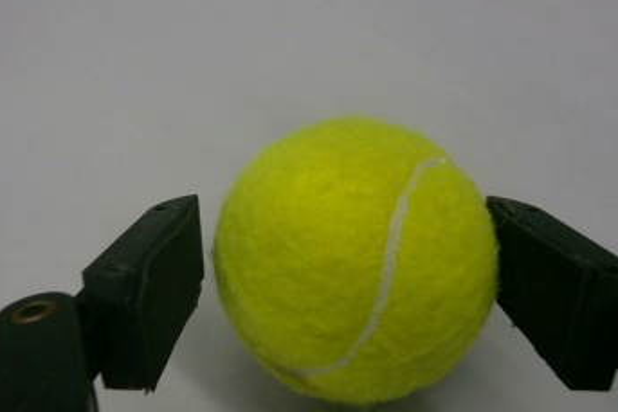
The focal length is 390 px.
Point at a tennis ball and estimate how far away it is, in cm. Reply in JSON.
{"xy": [354, 254], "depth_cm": 5.9}
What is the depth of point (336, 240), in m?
0.059
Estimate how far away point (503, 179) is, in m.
0.146
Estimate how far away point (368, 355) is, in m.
0.061
